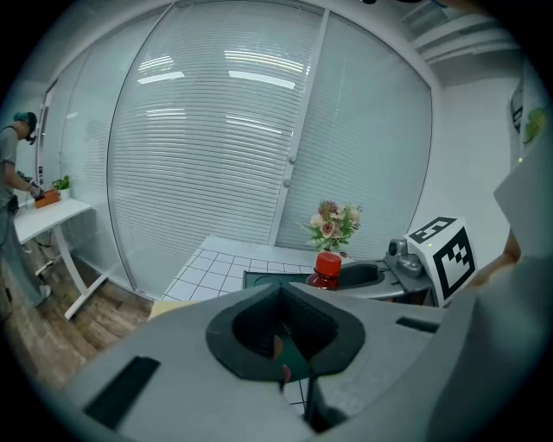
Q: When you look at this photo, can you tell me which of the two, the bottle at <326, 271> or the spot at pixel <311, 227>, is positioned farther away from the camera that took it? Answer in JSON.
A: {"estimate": "spot at pixel <311, 227>"}
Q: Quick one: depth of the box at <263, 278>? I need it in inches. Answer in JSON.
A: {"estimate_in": 13.5}
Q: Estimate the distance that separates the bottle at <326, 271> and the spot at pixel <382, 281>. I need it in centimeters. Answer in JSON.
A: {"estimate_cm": 6.5}
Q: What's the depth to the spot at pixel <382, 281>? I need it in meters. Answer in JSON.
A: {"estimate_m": 0.112}
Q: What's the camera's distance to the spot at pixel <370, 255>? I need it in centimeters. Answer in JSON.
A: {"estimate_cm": 80.9}
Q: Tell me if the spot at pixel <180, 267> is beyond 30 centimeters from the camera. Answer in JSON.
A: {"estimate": true}
